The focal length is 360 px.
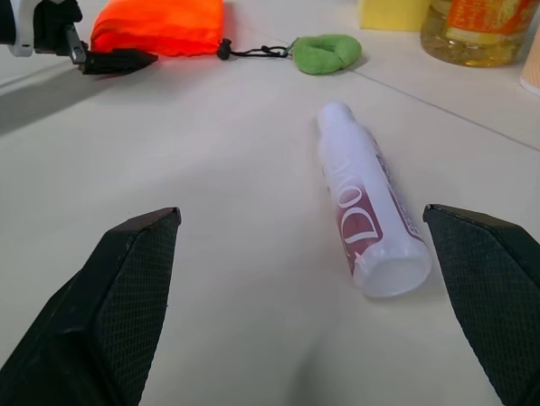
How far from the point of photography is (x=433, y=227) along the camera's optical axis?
3.86 inches

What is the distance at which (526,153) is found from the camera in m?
0.255

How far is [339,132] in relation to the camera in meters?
0.221

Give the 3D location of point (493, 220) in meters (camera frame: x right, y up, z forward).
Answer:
(0.050, -0.004, 0.079)

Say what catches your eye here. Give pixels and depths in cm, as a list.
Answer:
- tube [370,203]: 17.1 cm

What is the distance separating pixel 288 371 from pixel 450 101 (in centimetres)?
26.8

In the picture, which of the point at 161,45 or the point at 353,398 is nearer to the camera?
the point at 353,398

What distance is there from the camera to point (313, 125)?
0.920ft

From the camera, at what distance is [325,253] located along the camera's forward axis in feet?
0.639

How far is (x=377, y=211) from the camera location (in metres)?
0.166

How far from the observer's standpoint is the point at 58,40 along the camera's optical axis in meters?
0.301

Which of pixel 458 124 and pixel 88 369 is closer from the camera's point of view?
pixel 88 369

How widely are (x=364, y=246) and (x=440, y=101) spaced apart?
21.2cm

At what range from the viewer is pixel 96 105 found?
0.303 m

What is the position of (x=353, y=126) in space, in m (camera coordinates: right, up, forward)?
(0.052, 0.048, 0.223)

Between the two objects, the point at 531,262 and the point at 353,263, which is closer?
the point at 531,262

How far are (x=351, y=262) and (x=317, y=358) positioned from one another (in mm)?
45
